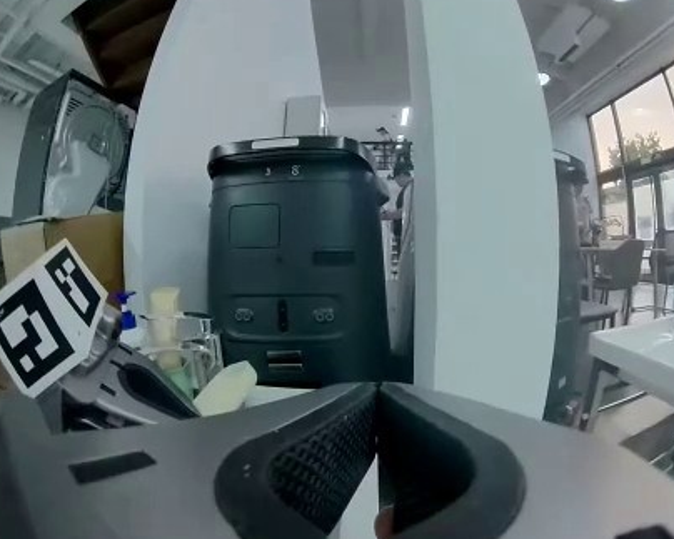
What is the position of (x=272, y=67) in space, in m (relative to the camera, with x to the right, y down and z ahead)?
(-0.497, -1.402, 1.485)

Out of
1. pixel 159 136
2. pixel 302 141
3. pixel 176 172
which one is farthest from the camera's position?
pixel 176 172

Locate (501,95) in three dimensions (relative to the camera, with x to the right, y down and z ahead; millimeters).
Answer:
(255, -282, 300)

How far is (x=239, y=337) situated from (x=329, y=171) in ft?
1.80

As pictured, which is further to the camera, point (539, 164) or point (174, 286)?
point (174, 286)

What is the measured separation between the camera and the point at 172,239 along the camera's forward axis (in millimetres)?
805

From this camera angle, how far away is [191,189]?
2.899ft

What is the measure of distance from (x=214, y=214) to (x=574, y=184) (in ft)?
4.02

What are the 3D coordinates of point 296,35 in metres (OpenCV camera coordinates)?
(-0.460, -2.152, 1.843)

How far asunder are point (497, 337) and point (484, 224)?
17.7 cm

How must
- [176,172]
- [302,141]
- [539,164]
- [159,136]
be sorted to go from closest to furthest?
[539,164]
[302,141]
[159,136]
[176,172]

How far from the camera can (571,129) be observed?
11.544 feet

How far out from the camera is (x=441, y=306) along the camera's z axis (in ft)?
1.12

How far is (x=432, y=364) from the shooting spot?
14.07 inches

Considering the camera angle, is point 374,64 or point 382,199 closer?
point 382,199

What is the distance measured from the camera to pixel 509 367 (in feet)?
1.09

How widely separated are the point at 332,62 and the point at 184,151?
14.527 feet

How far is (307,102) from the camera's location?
1.78 m

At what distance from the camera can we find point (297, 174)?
68.9 centimetres

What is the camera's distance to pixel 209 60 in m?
0.84

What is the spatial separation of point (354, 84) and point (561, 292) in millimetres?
5184

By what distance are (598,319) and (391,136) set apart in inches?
198.24

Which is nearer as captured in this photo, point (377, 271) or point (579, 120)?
point (377, 271)
